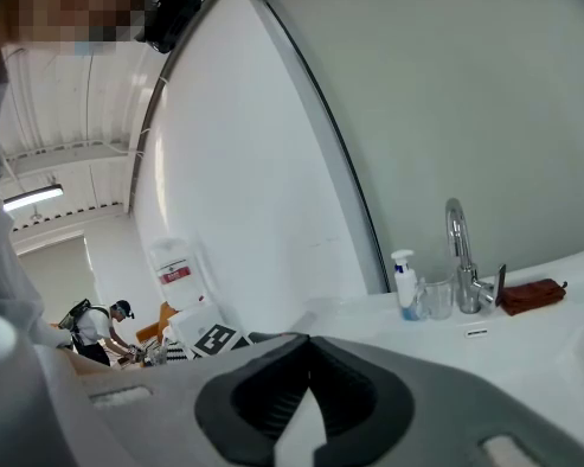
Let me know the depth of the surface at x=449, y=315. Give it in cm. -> 28.5
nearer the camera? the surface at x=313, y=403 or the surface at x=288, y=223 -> surface at x=313, y=403
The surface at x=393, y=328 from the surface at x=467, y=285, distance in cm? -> 19.7
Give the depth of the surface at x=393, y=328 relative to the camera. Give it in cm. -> 35.5
